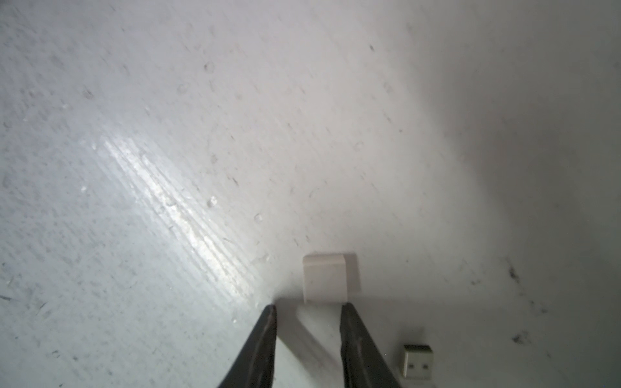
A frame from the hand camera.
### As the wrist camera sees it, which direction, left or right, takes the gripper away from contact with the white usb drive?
Left.

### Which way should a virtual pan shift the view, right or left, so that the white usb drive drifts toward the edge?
Left.

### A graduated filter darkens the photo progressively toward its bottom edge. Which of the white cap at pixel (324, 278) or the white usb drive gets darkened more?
The white usb drive.

